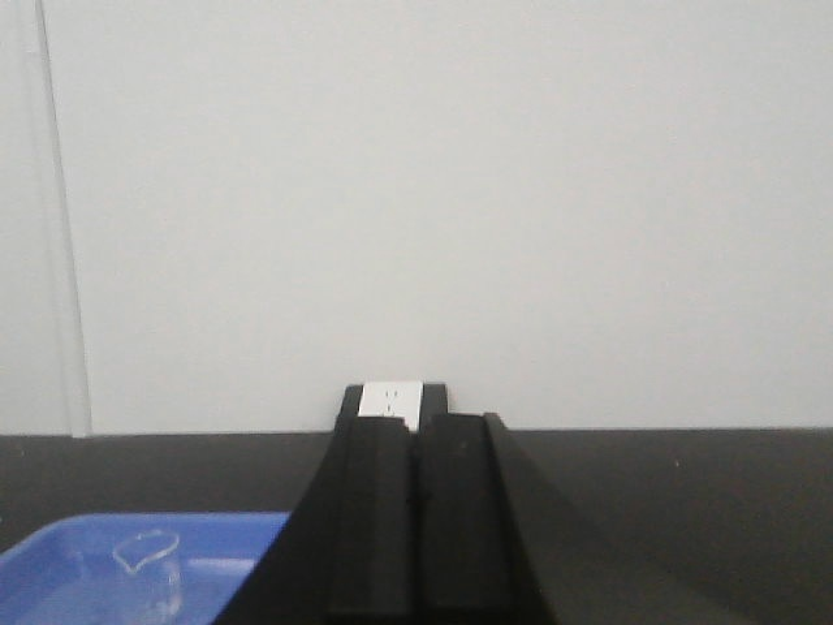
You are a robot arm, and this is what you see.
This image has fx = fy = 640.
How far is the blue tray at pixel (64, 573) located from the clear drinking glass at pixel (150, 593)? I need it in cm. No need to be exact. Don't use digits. Fourteen centimetres.
